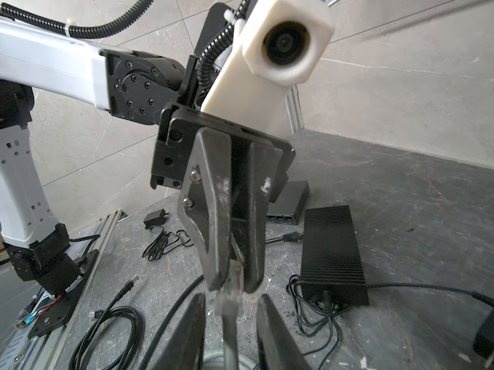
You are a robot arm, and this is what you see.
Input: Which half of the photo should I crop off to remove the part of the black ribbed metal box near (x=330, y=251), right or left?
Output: Right
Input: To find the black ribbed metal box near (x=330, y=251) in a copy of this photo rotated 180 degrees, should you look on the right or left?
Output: Left
